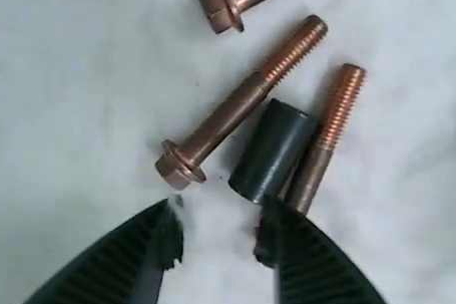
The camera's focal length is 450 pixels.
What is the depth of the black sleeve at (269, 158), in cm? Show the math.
Actual size ≈ 3.5 cm
Opposite edges: (248, 200), (296, 108)
Apparent size = √((296 − 248)² + (200 − 108)²) = 104 px
Distance = focal length × actual size ÷ apparent size = 450 × 3.5 ÷ 104 = 15.1 cm
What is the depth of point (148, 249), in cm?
11.1
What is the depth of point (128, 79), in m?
0.169
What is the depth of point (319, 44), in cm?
15.8
